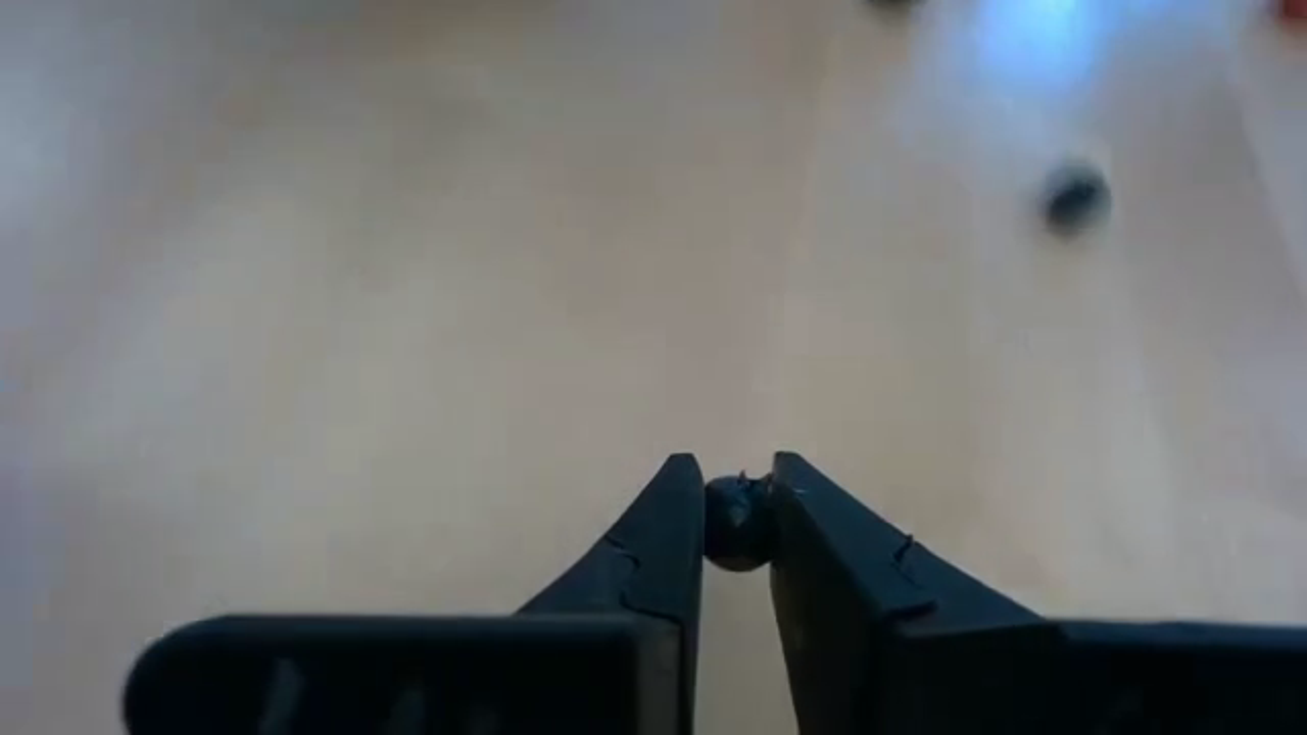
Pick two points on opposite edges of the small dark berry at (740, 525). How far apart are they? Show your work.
True span: about 1.4 cm
Edge pixels: (740, 474), (740, 570)
Apparent span = 570 - 474 = 96 px
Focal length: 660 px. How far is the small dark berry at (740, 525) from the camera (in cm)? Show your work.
Distance from the camera = focal length * true span / apparent span = 660 * 1.4 / 96 = 9.6 cm
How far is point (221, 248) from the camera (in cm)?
16.1
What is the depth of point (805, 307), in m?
0.169
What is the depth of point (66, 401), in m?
0.135
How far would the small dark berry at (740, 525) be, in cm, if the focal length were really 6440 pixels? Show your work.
Distance from the camera = focal length * true span / apparent span = 6440 * 1.4 / 96 = 93.9 cm
